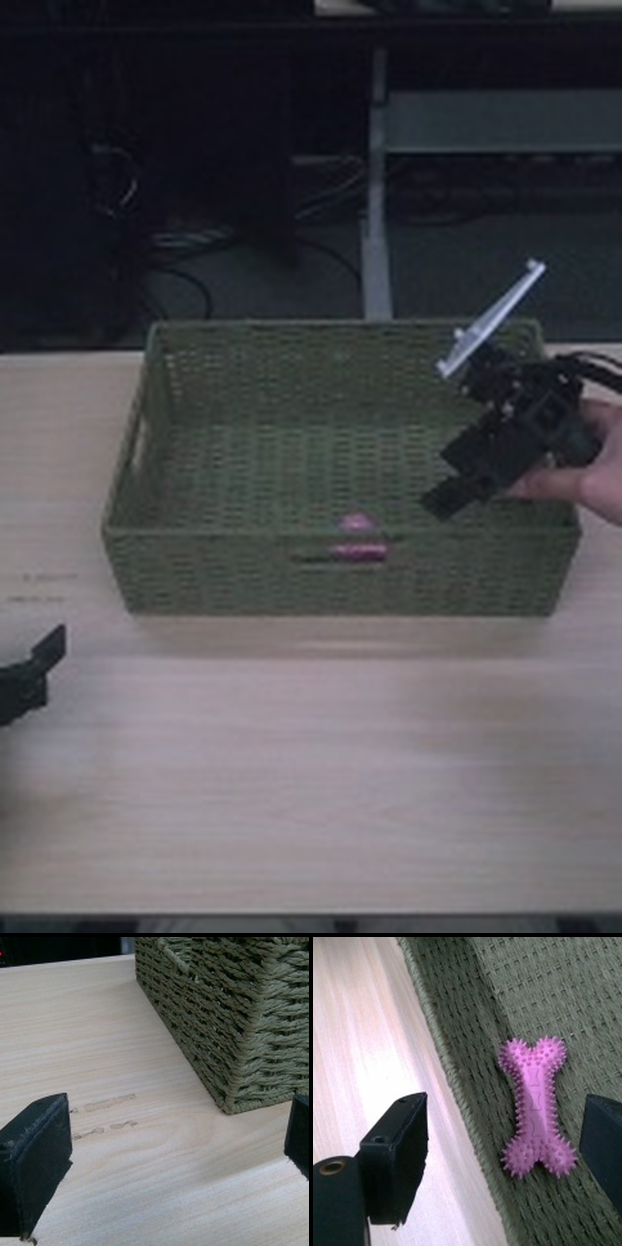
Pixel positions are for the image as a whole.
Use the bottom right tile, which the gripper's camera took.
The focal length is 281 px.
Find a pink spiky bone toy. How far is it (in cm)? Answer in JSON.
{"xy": [536, 1107], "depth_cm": 22.5}
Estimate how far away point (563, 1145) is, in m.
0.216
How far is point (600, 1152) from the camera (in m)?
0.089
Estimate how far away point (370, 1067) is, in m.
0.294
